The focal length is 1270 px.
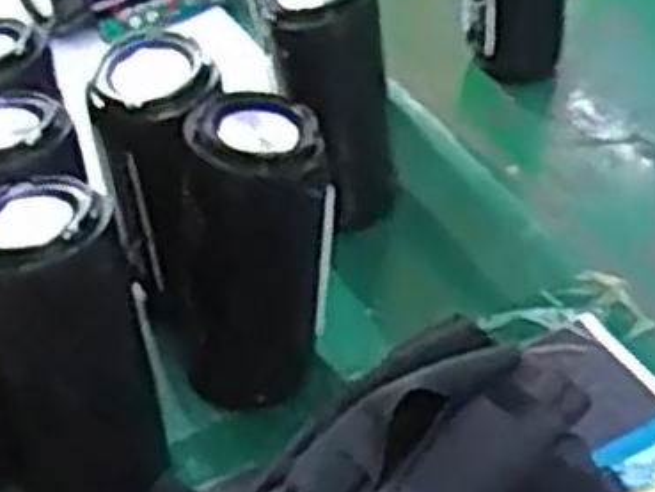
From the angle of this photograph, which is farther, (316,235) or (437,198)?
(437,198)

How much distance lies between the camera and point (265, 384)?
23.75 inches

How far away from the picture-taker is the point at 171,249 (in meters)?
0.58

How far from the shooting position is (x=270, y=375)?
0.60m

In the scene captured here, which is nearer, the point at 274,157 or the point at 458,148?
the point at 274,157

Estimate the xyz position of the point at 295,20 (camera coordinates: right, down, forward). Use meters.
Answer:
(-0.015, -0.109, 0.617)

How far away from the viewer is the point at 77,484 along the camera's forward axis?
0.57m

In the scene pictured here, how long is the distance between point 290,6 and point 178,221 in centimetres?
12.6

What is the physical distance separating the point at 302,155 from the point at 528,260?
0.19 m

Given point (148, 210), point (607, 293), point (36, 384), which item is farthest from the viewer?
point (607, 293)

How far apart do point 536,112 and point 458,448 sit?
1.379 feet

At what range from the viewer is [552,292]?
0.65 metres

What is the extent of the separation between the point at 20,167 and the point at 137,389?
11.1 cm

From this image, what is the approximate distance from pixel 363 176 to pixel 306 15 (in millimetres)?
112

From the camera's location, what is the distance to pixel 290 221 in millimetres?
550

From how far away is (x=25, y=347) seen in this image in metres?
0.51

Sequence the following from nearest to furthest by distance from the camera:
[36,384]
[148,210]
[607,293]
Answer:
[36,384], [148,210], [607,293]

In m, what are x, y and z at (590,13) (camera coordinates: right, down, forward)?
(0.218, -0.193, 1.050)

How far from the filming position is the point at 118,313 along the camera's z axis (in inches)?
20.74

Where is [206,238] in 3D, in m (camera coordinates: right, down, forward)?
(-0.052, -0.003, 0.548)

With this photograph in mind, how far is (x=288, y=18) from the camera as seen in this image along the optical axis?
24.23 inches

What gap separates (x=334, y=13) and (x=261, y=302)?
0.500 ft

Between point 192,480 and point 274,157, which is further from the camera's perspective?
point 192,480
